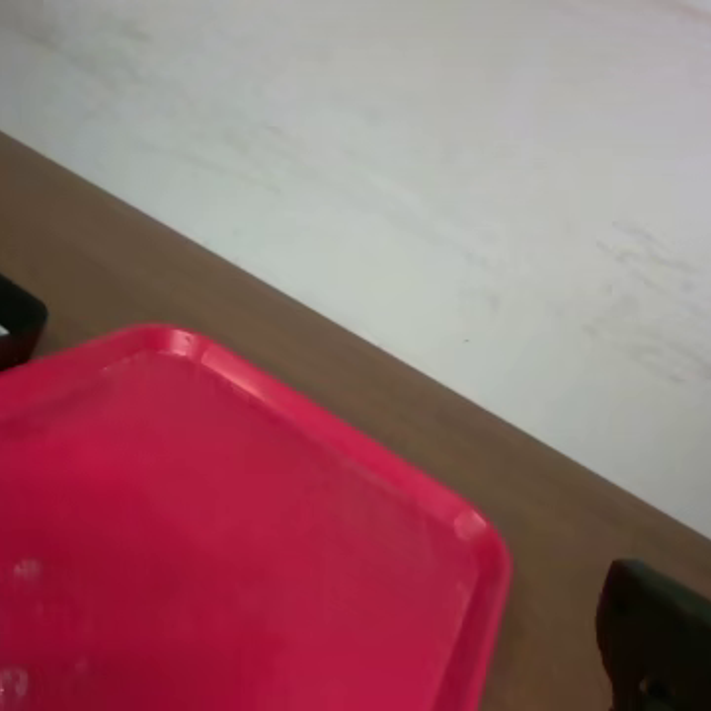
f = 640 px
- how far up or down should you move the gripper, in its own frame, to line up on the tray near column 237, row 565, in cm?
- 16.9 cm down
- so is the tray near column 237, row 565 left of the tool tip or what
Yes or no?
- yes
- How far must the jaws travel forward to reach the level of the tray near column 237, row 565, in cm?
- 18.6 cm
